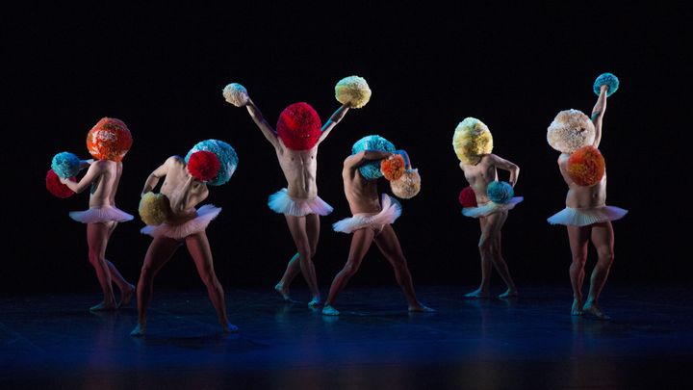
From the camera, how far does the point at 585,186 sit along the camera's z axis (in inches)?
516

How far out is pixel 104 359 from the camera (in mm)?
9641

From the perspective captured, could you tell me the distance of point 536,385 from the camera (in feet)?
26.8

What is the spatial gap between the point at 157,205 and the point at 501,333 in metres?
2.43

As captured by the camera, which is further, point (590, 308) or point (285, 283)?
point (285, 283)

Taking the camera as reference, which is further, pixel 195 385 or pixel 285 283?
pixel 285 283

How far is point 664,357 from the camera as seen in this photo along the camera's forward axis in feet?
31.8

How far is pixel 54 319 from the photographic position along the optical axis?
1343 centimetres

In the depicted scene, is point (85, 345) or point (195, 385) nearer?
point (195, 385)

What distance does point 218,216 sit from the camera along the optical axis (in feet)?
67.0

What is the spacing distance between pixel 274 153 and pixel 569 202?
7753mm

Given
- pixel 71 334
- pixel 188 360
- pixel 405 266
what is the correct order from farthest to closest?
pixel 405 266 → pixel 71 334 → pixel 188 360

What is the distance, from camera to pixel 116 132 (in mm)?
13898

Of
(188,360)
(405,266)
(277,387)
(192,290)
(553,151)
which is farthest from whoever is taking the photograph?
(553,151)

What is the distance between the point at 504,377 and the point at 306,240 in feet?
22.5

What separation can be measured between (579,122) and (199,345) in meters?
3.91

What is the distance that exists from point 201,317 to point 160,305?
1817mm

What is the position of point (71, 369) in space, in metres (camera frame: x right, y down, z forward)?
(-1.36, 0.86, 9.06)

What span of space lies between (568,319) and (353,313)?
1.84m

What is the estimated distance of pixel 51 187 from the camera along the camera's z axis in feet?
47.5

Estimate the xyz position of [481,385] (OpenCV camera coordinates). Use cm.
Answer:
(61, 86, 820)

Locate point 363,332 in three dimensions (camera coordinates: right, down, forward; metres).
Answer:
(0.11, 0.89, 11.87)

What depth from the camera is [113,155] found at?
14047mm
